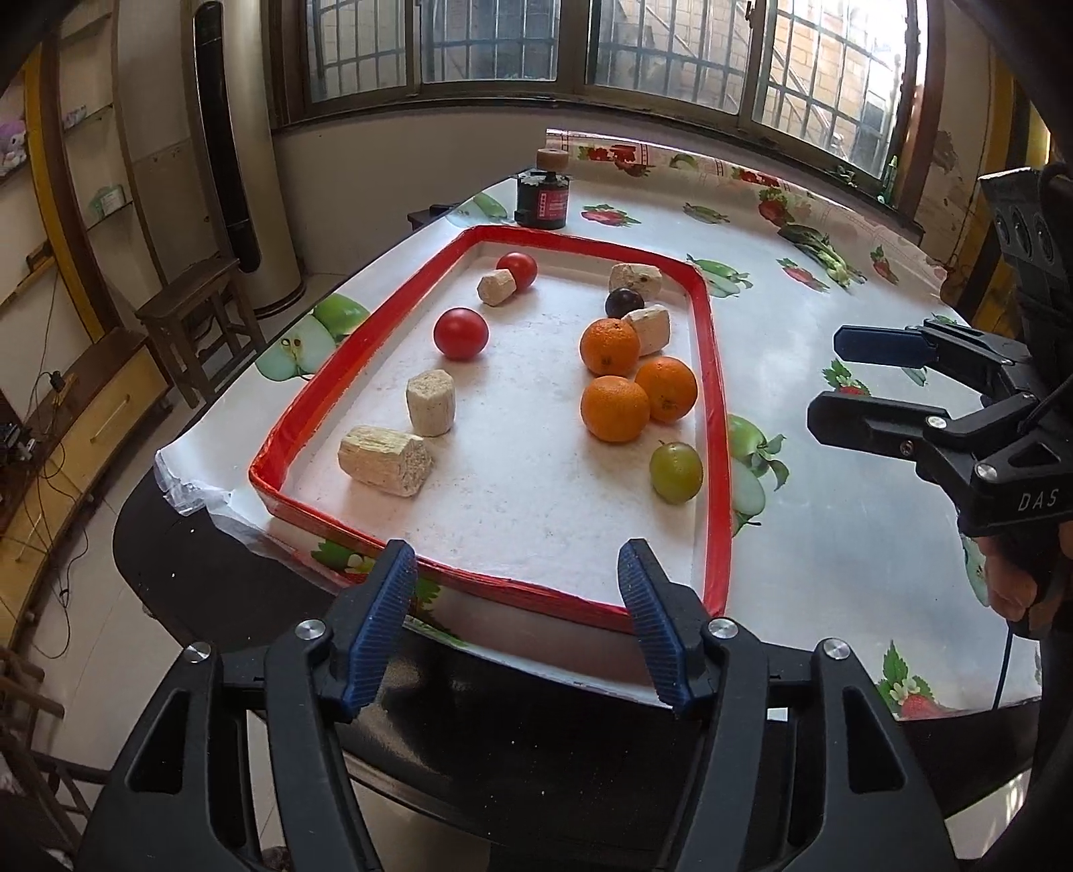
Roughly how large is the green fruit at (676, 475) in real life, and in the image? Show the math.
Real size ≈ 2.9 cm
Edges: (676, 442), (676, 504)
Size in pixels = 504 - 442 = 62 px
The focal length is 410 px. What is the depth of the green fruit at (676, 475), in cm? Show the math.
Distance = focal length × real size / size in pixels = 410 × 2.9 / 62 = 19.2 cm
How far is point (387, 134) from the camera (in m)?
1.280
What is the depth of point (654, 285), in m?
0.284
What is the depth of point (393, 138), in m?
1.292
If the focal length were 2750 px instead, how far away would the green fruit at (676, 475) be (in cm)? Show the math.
Distance = focal length × real size / size in pixels = 2750 × 2.9 / 62 = 128.6 cm
